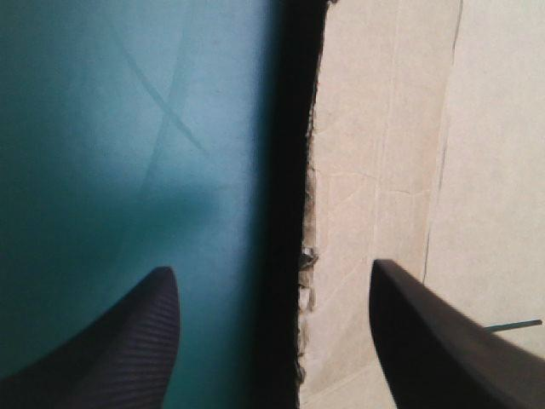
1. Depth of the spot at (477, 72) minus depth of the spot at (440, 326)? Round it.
15 centimetres.
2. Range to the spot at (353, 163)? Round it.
19 centimetres.
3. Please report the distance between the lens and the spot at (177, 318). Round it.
12 centimetres.
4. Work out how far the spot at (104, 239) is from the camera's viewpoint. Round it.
16 centimetres.
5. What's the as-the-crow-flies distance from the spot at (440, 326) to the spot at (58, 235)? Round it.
14 centimetres.
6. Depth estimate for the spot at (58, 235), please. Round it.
16 centimetres.
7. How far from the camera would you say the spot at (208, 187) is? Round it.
18 centimetres.
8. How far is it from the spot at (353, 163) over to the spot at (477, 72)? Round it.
10 centimetres.
